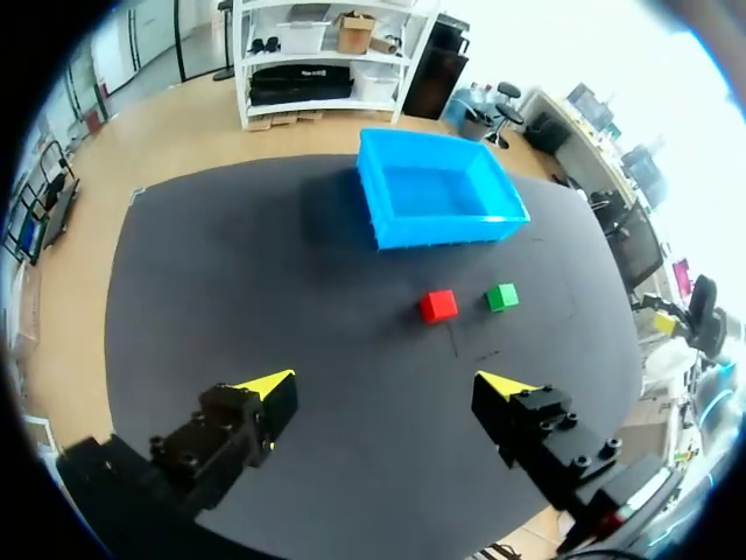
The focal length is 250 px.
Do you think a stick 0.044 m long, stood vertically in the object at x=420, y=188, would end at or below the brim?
Yes.
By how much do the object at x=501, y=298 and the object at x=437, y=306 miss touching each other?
About 0.070 m.
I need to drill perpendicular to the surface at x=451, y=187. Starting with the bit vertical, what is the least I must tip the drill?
About 2°.
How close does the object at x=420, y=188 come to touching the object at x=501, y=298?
About 0.070 m.
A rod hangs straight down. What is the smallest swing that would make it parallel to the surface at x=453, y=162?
About 5°.
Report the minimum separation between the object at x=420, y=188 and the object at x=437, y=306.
About 0.064 m.
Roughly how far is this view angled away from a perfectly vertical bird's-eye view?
About 25°.
